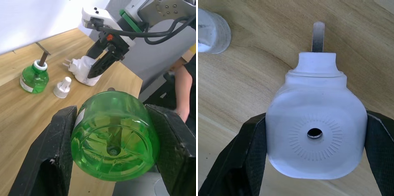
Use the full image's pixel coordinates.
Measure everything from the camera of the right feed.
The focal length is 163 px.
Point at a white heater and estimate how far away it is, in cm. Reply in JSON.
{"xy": [315, 132], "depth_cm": 8.9}
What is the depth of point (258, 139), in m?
0.08
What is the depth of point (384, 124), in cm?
7.5
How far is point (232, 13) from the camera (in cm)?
11.1
